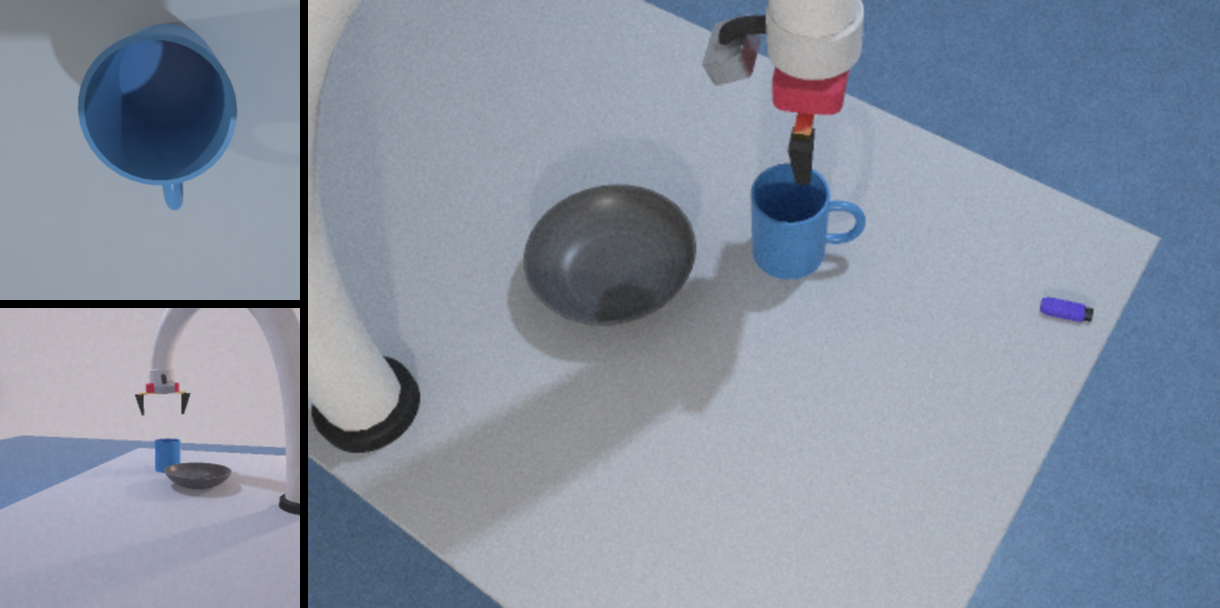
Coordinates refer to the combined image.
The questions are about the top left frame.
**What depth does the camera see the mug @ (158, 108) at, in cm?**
Estimated at 23.3 centimeters.

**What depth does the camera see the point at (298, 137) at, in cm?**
Estimated at 23.5 centimeters.

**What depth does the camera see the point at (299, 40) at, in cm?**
Estimated at 20.6 centimeters.

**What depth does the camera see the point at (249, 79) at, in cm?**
Estimated at 22.1 centimeters.

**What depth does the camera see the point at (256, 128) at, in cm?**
Estimated at 23.5 centimeters.

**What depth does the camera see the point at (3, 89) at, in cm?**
Estimated at 24.4 centimeters.

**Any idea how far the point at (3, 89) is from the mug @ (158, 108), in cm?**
11.7 centimeters or so.

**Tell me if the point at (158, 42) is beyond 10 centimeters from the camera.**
yes

